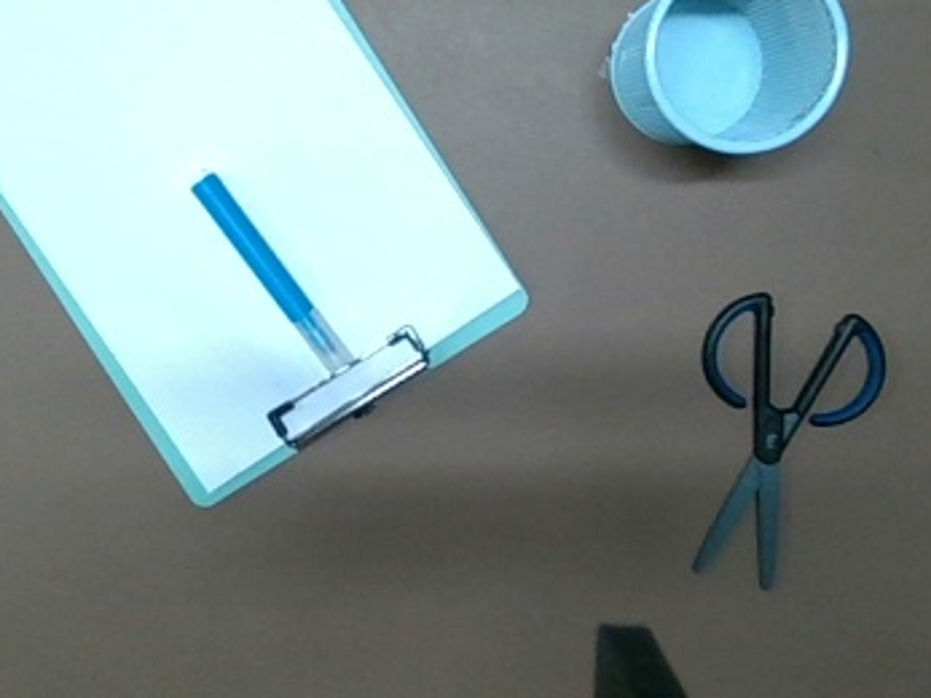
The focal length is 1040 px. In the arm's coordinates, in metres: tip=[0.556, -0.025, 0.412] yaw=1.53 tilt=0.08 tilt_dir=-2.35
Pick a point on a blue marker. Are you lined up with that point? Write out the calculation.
Blue marker: pixel (269, 269)
Going straight down, the gripper lands at: (388, 338)
Error right in the picture ≈ -0.064 m
Error up in the picture ≈ 0.038 m
Picture right, in the arm's axes = (cos(yaw), sin(yaw)) = (cos(1.53), sin(1.53)) = (0.041, 0.999)
Picture up, in the arm's axes = (-sin(yaw), cos(yaw)) = (-0.999, 0.041)
Move = error right * picture right + error up * picture up = -0.064 * (0.041, 0.999) + 0.038 * (-0.999, 0.041) = (-0.041, -0.062) m
Goal = tip + move = (0.556, -0.025) + (-0.041, -0.062) = (0.515, -0.087) m
Distance to move = sqrt((-0.041)^2 + (-0.062)^2) = 0.074 m
Lined up (within 0.02 m)? 0.074 >= 0.02, so no
